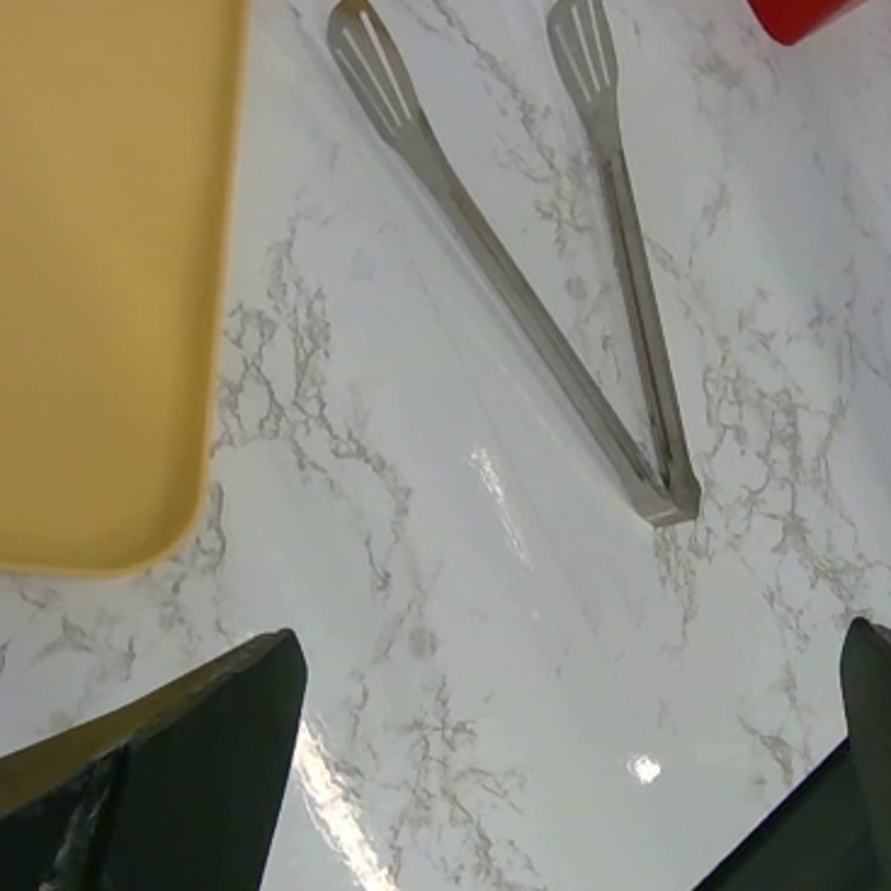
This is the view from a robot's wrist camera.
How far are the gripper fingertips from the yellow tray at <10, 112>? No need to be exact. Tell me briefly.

Right now, the yellow tray at <10, 112> is 32cm from the gripper tips.

